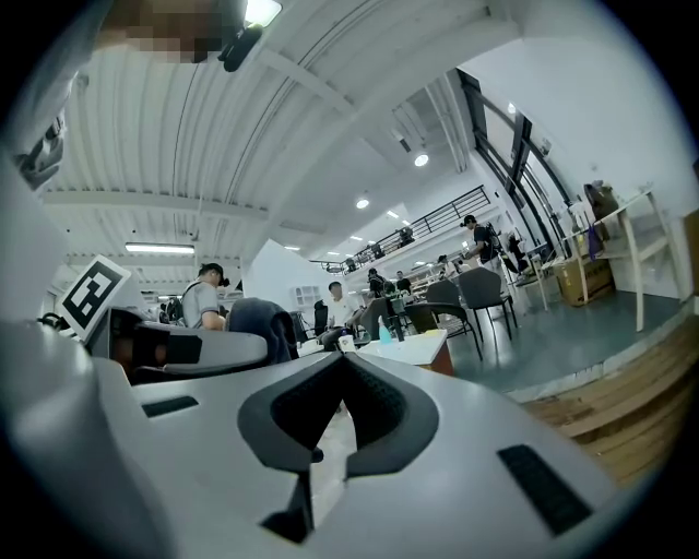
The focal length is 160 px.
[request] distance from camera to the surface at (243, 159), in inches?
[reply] 58.4 in
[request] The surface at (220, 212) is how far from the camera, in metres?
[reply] 1.909 m
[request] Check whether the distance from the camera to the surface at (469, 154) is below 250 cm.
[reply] No
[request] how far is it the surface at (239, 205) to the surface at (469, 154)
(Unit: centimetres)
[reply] 633.4 cm
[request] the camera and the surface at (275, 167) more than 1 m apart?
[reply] Yes
